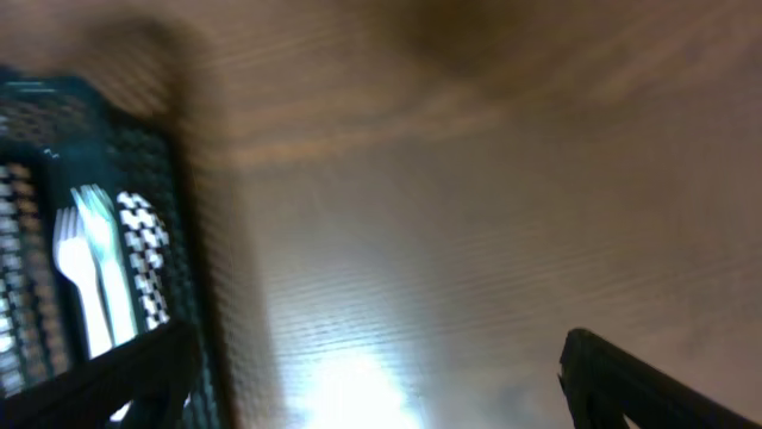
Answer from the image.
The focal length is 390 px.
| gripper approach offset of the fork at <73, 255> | 16.7 centimetres |
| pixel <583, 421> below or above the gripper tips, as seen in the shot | Below |
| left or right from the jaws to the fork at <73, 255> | Left |
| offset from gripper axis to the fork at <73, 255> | 22.2 centimetres to the left / 7.3 centimetres down |
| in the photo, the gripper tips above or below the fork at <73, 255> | Below |
